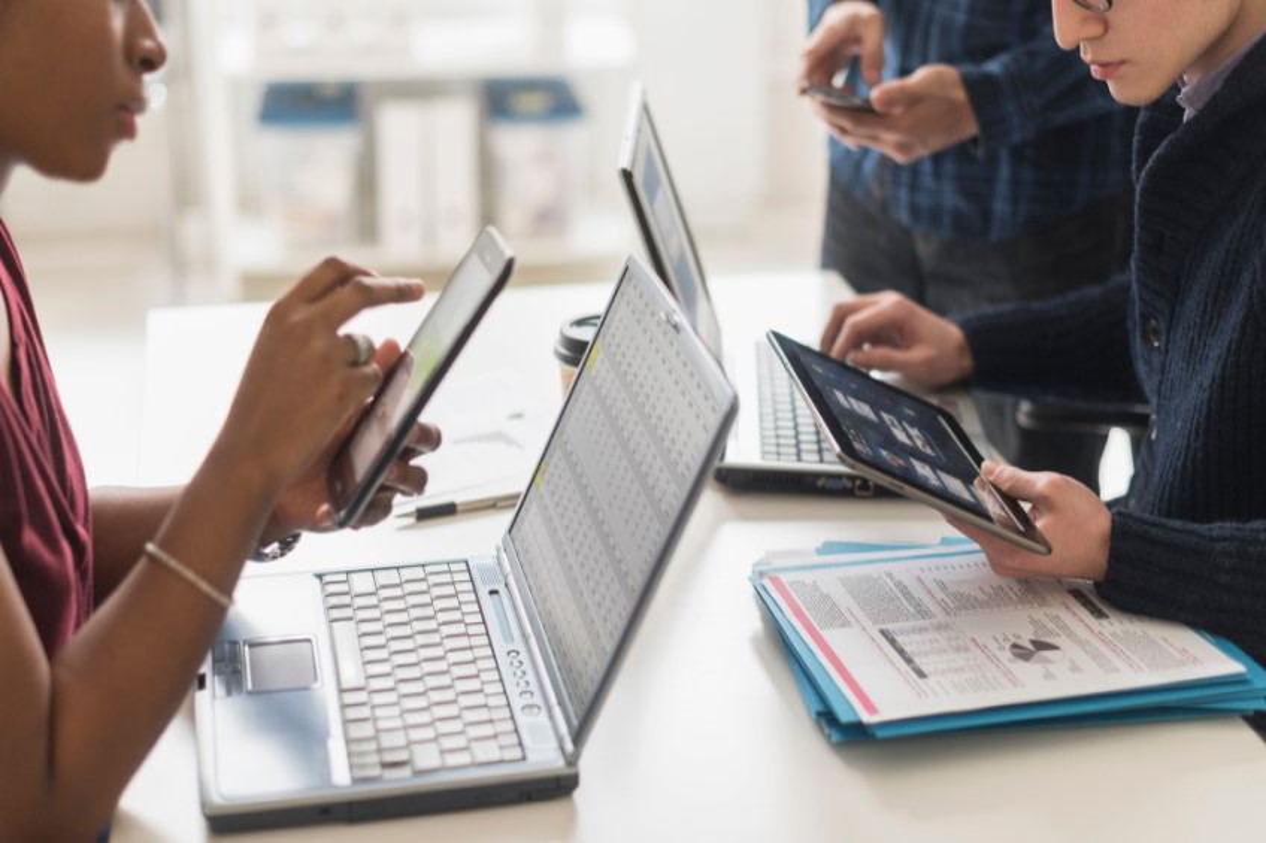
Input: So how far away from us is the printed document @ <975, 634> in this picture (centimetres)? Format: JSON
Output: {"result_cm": 156}
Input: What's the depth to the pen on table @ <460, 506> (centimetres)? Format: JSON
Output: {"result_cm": 180}
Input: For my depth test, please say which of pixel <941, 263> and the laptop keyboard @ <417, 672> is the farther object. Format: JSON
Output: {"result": "pixel <941, 263>"}
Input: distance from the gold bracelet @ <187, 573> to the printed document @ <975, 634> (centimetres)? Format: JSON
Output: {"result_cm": 50}
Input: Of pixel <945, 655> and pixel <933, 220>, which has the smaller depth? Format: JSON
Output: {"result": "pixel <945, 655>"}
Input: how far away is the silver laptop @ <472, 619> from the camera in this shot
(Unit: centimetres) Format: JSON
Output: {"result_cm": 157}
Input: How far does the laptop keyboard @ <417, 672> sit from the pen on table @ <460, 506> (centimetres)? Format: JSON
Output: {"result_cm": 31}
